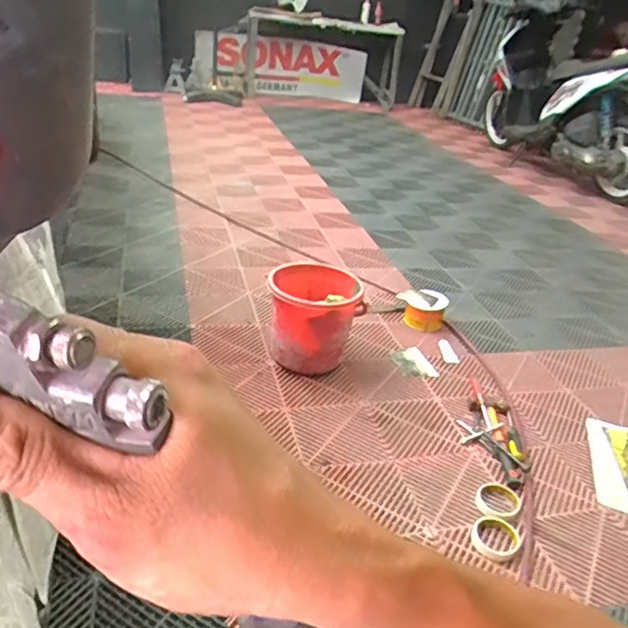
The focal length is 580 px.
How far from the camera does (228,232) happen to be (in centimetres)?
239.2

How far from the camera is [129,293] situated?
184.3 centimetres

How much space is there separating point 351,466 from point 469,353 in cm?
65.4

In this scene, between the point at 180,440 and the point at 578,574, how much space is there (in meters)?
1.131

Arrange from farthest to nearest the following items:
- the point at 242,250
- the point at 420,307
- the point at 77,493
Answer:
1. the point at 242,250
2. the point at 420,307
3. the point at 77,493

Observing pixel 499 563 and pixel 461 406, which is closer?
pixel 499 563

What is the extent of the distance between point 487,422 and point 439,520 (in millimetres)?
353

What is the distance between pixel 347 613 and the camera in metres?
0.192

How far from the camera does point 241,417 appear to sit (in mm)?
196

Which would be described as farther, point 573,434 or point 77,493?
point 573,434

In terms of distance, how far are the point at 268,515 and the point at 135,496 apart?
0.041 metres

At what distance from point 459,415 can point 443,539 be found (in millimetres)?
410

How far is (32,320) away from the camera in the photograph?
15.5 cm

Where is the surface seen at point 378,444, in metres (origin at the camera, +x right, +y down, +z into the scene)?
(0.147, 0.296, 1.311)

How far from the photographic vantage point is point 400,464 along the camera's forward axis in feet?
4.138

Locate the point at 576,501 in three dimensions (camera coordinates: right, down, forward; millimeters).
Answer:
(556, 397, 1220)

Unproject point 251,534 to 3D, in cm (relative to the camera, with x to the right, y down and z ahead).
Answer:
(-1.9, 6.8, 17.8)

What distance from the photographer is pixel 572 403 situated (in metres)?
1.546

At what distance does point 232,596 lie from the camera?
179 mm

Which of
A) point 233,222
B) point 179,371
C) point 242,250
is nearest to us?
point 179,371

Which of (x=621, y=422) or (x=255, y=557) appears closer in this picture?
(x=255, y=557)

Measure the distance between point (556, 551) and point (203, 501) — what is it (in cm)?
112.3

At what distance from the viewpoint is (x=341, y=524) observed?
0.198 meters
